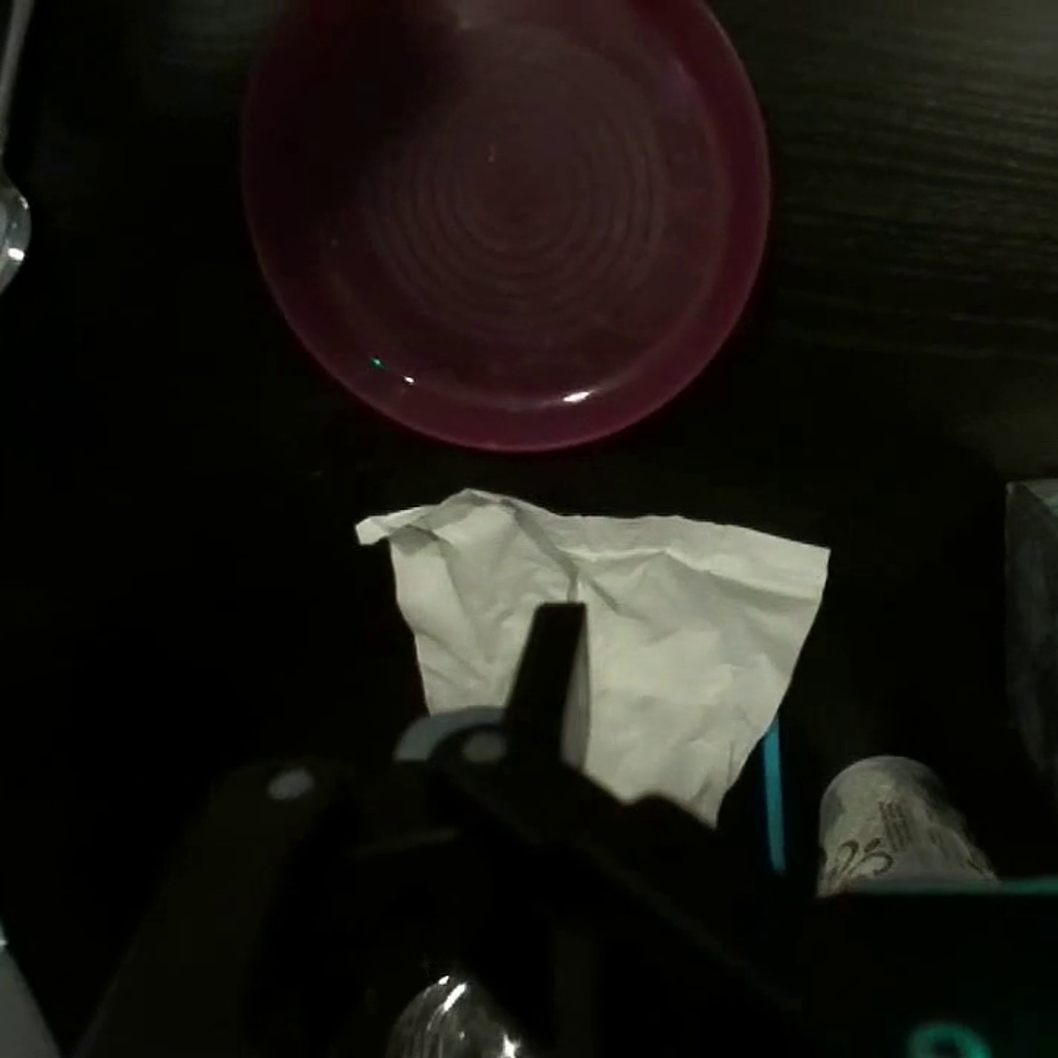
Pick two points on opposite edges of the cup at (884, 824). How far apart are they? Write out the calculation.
True size ~ 6.0 cm
Edges: (818, 828), (963, 820)
Size in the image = sqrt((963 - 818)**2 + (828 - 820)**2) = 145 px
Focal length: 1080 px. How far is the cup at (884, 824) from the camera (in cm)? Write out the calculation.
Depth = focal length * true size / size in the image = 1080 * 6.0 / 145 = 44.7 cm
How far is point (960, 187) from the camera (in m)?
0.39
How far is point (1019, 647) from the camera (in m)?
0.42
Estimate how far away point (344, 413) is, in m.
0.43
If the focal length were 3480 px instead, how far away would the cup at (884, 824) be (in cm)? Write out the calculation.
Depth = focal length * true size / size in the image = 3480 * 6.0 / 145 = 144.0 cm
